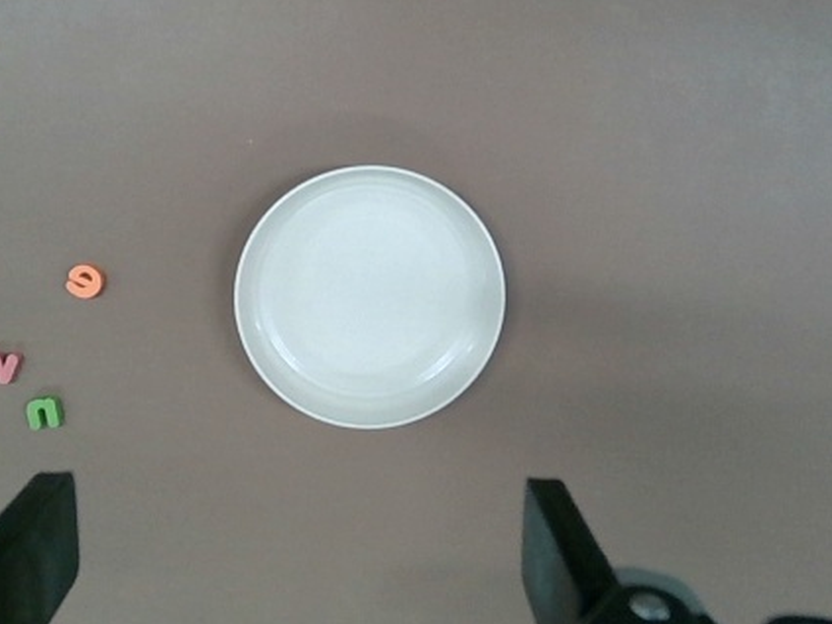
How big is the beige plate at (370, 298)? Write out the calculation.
Actual size ≈ 20.0 cm
Opposite edges: (235, 297), (506, 297)
Apparent size = 506 − 235 = 271 px
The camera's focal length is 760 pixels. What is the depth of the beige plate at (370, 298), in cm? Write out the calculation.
Depth = focal length × actual size ÷ apparent size = 760 × 20.0 ÷ 271 = 56.1 cm
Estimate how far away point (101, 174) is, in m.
0.566
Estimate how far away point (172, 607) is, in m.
0.619
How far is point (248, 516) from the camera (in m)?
0.608
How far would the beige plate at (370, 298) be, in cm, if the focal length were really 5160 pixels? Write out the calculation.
Depth = focal length × actual size ÷ apparent size = 5160 × 20.0 ÷ 271 = 380.8 cm
